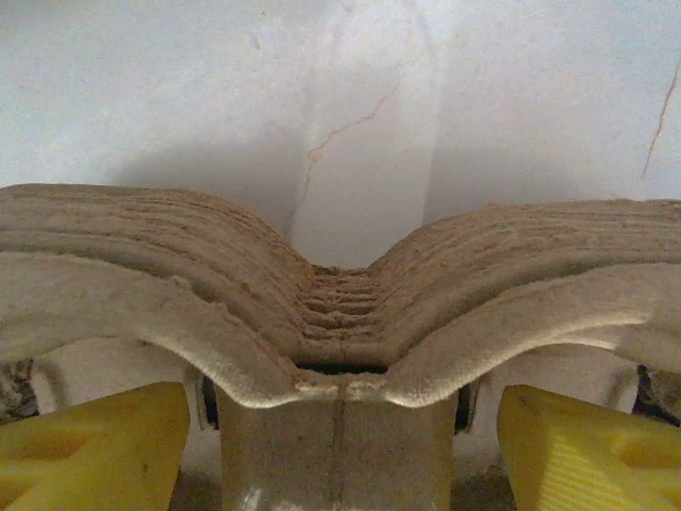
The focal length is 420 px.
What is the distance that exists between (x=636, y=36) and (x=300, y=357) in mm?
128

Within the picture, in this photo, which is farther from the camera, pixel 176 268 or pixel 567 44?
pixel 567 44

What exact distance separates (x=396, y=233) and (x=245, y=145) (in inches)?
2.17

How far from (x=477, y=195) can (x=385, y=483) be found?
9.3 centimetres

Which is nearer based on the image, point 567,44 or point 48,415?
point 48,415

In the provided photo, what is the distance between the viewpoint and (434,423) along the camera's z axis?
67 mm

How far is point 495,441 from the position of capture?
111 mm

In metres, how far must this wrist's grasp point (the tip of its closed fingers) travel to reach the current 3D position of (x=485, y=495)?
0.055

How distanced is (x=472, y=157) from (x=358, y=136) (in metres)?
0.036

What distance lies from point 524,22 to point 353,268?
0.087 metres

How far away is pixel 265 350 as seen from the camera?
6.0 cm

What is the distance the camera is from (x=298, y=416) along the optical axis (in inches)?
2.49

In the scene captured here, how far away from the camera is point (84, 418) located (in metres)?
0.073

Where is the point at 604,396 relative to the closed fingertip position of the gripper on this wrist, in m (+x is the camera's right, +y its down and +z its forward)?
(0.067, 0.003, 0.013)

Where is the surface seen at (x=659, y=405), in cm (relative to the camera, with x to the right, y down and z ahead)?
(8.0, 3.7, 10.3)

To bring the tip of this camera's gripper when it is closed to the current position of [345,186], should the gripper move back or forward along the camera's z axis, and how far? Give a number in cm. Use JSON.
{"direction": "forward", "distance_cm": 3.8}

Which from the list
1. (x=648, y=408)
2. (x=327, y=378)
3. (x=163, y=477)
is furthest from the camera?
(x=648, y=408)

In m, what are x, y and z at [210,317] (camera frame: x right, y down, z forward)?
(-0.018, 0.009, 0.057)

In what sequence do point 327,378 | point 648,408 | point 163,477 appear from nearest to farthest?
1. point 327,378
2. point 163,477
3. point 648,408

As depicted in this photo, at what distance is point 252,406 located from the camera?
0.058m

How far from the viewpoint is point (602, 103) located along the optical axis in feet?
0.399

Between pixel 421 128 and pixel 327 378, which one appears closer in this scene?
pixel 327 378

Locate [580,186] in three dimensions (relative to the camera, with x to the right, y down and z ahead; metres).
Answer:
(0.076, -0.021, 0.130)

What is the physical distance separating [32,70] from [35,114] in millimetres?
12

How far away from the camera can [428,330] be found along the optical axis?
6.4cm

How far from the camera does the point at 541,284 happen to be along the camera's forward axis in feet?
0.197

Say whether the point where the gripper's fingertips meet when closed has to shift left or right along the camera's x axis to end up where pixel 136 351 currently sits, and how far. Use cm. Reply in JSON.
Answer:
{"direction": "left", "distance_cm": 5.0}
